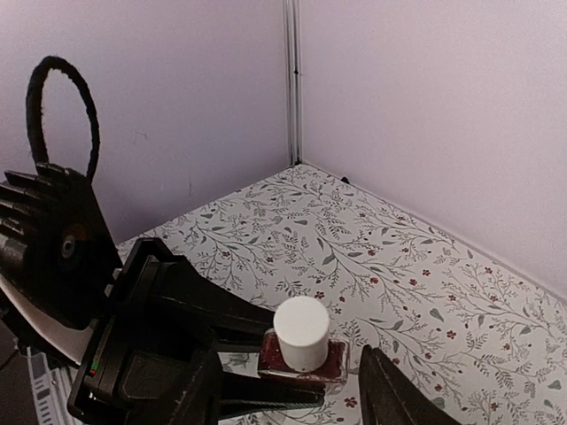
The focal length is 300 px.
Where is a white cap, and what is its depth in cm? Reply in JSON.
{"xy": [302, 322], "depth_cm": 7.9}
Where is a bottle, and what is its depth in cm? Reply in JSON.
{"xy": [298, 351], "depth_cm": 8.0}
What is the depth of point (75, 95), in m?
0.49
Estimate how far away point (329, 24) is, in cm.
65.1
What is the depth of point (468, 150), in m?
0.52
